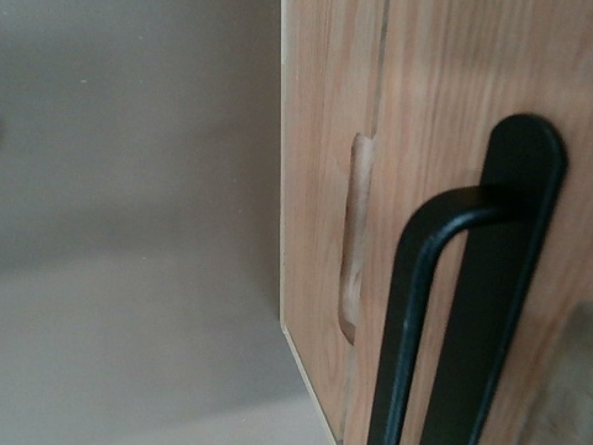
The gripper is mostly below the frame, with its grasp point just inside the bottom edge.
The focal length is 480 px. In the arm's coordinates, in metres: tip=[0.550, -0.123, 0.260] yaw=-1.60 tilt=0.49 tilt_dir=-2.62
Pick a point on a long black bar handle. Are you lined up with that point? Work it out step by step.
Long black bar handle: pixel (475, 335)
Where the gripper would land: (185, 174)
Offset right in the picture: about 0.073 m
Offset up in the picture: about 0.030 m (measured parallel to the ground, though from here the point appears below the landing spot)
Picture right, in the arm's axes = (cos(yaw), sin(yaw)) = (cos(-1.60), sin(-1.60)) = (-0.029, -1.000)
Picture up, in the arm's axes = (-sin(yaw), cos(yaw)) = (1.000, -0.029)
Move = offset right * picture right + offset up * picture up = 0.073 * (-0.029, -1.000) + 0.030 * (1.000, -0.029) = (0.028, -0.074) m
Target = tip + move = (0.550, -0.123) + (0.028, -0.074) = (0.578, -0.197) m
Length of the move = sqrt(0.028^2 + (-0.074)^2) = 0.079 m
Lined up (within 0.02 m)? 0.079 >= 0.02, so no
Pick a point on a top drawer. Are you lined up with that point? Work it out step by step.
Top drawer: pixel (538, 77)
Where the gripper would land: (185, 174)
Offset right in the picture: about 0.081 m
Offset up in the picture: about 0.109 m
Picture right, in the arm's axes = (cos(yaw), sin(yaw)) = (cos(-1.60), sin(-1.60)) = (-0.029, -1.000)
Picture up, in the arm's axes = (-sin(yaw), cos(yaw)) = (1.000, -0.029)
Move = offset right * picture right + offset up * picture up = 0.081 * (-0.029, -1.000) + 0.109 * (1.000, -0.029) = (0.107, -0.084) m
Target = tip + move = (0.550, -0.123) + (0.107, -0.084) = (0.657, -0.207) m
Length of the move = sqrt(0.107^2 + (-0.084)^2) = 0.136 m
Lined up (within 0.02 m)? 0.136 >= 0.02, so no
